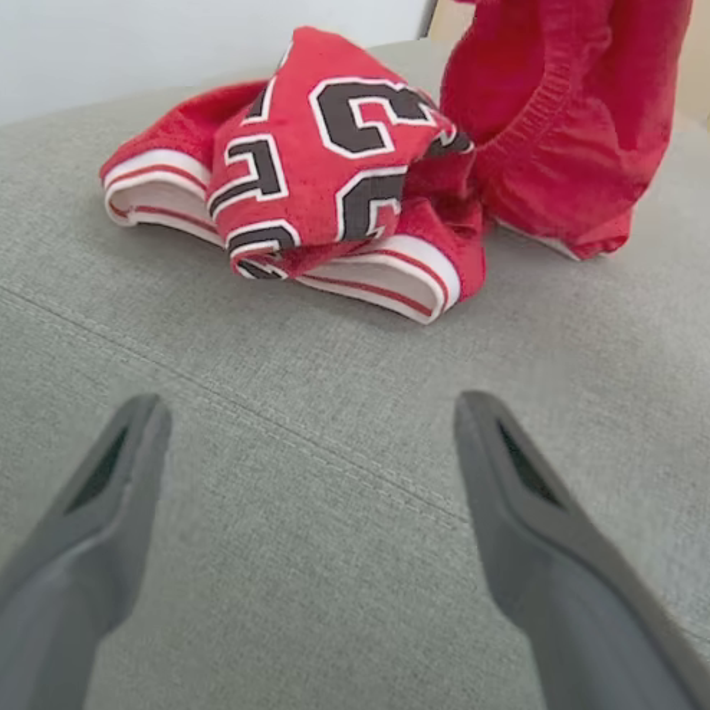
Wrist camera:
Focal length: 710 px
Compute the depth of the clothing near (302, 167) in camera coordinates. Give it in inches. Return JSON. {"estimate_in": 10.4}
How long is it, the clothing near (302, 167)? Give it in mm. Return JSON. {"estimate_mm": 156}
